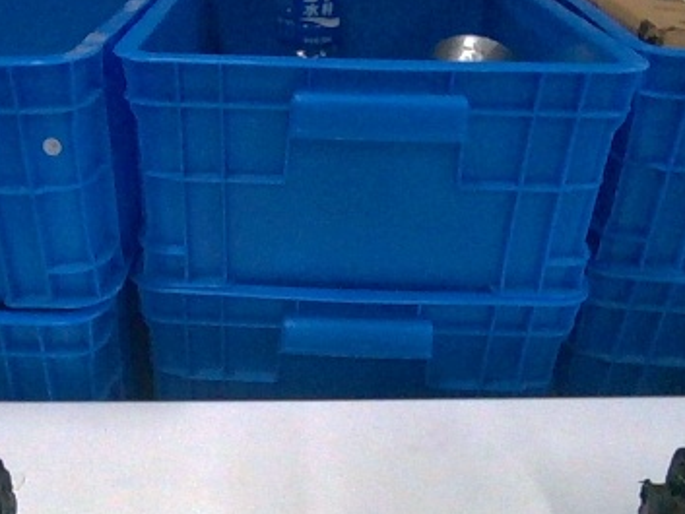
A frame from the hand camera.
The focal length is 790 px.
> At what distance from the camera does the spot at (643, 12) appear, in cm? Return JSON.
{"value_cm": 59.2}
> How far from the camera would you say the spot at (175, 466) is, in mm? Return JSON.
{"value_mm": 454}
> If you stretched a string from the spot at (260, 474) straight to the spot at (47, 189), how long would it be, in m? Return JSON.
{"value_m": 0.210}
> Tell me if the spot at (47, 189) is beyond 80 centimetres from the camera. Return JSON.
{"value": false}
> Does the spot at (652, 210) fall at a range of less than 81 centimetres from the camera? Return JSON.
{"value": true}
